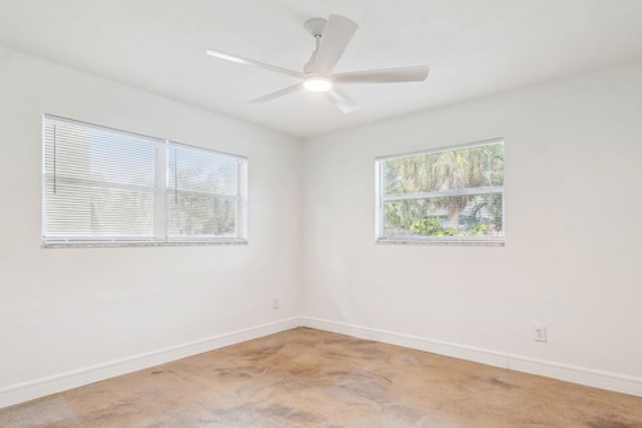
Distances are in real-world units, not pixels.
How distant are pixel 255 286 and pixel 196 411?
1.98 meters

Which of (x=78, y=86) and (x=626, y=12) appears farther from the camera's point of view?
(x=78, y=86)

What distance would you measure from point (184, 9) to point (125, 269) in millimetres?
2107

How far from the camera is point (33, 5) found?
2.25 metres

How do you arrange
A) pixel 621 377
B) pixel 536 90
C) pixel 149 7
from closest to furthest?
pixel 149 7, pixel 621 377, pixel 536 90

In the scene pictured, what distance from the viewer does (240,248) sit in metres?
4.29

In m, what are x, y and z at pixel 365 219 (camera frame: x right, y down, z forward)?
(0.50, 0.07, 4.47)

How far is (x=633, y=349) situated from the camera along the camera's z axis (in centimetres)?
282

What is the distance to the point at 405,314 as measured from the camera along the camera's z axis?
4079 mm

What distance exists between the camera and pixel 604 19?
2.36m

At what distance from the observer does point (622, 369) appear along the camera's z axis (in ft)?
9.34

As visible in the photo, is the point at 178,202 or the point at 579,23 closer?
the point at 579,23

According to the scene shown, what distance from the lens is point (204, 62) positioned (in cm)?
295

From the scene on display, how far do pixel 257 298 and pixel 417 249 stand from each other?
1.86m

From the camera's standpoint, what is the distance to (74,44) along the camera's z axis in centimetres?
268

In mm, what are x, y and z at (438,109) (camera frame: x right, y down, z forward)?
(1159, -1014, 3942)

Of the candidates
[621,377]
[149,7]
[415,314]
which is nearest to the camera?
[149,7]

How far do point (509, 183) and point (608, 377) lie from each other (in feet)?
5.43

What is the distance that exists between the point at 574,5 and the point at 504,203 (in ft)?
5.44

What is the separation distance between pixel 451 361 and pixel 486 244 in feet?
3.64

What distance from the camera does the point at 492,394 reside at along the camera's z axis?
2801 mm

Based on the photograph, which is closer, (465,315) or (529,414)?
(529,414)

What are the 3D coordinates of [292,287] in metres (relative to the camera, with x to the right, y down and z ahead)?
(-0.35, 0.93, 4.92)
